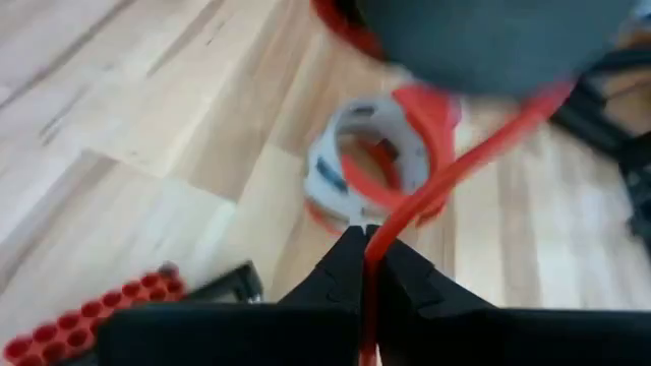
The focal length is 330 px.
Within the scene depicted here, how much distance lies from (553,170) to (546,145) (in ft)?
0.12

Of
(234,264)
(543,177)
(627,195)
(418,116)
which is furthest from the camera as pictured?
(627,195)

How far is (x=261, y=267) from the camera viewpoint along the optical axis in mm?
188

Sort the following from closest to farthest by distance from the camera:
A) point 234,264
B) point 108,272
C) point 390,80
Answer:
point 108,272, point 234,264, point 390,80

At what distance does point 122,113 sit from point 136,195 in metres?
0.05

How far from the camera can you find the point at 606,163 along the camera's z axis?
439 millimetres

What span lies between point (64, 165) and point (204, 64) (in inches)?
4.37

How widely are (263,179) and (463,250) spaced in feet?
0.54

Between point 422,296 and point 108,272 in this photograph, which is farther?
point 108,272

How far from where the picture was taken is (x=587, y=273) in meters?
0.32

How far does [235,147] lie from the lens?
21.5 cm

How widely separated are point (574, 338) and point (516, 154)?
36.9 cm

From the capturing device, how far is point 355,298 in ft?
0.20

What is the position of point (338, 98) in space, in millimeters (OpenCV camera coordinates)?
(8, -74, 276)

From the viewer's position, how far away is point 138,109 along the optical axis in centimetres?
19.9

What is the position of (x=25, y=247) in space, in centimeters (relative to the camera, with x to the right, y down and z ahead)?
(-13.7, 2.8, 14.8)

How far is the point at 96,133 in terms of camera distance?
182 mm

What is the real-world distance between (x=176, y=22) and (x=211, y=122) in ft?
0.29

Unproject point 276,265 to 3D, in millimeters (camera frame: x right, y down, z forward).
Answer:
(-31, 46, 192)

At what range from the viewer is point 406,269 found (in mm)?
72

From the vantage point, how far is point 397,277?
69mm

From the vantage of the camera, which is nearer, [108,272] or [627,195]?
[108,272]

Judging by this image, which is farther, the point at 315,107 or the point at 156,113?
the point at 315,107
